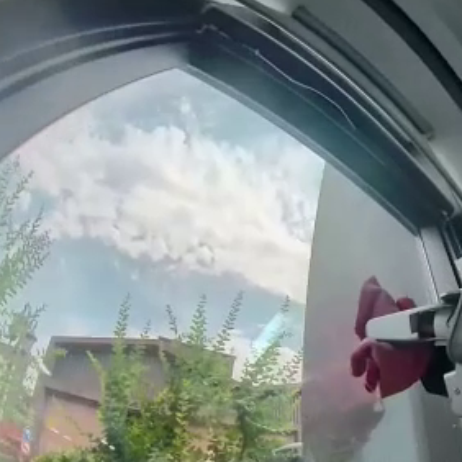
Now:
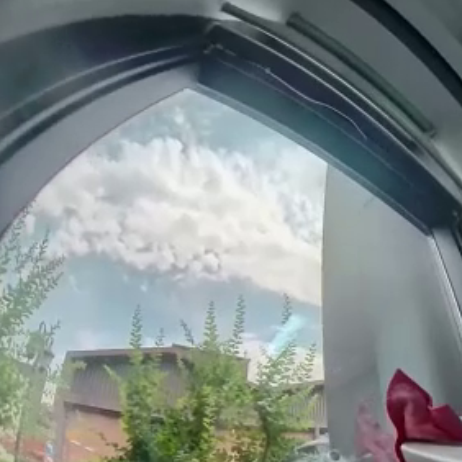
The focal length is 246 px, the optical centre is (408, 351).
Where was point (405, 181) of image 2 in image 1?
[394, 176]
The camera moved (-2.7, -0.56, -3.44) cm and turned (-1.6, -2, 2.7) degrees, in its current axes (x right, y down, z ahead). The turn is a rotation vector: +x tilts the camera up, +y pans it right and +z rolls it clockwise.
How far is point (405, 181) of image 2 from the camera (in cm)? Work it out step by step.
Match in image 1: (394, 176)
Lens distortion: too large to triangulate
Estimated depth ≈ 51.3 cm
